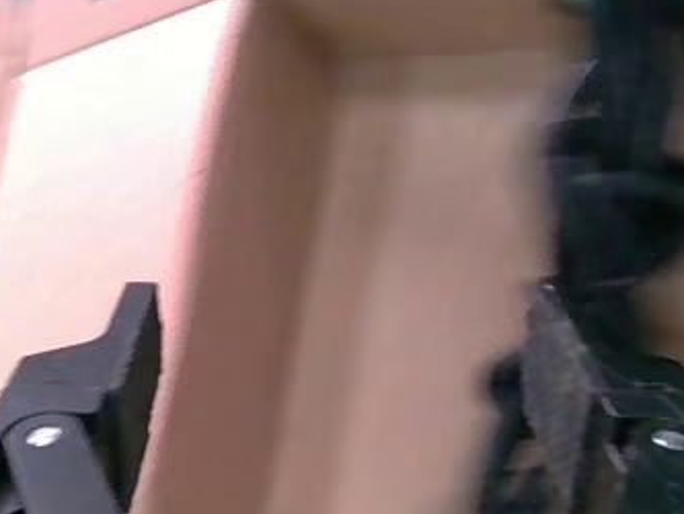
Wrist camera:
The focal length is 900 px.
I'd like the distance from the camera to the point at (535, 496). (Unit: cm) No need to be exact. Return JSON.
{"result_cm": 23}
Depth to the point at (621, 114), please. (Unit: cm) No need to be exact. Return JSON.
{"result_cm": 22}
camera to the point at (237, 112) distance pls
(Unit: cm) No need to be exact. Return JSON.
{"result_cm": 28}
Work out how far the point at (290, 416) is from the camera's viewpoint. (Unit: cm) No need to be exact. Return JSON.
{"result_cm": 30}
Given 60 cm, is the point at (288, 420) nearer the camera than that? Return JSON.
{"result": true}
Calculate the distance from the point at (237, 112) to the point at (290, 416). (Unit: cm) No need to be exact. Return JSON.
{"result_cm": 10}
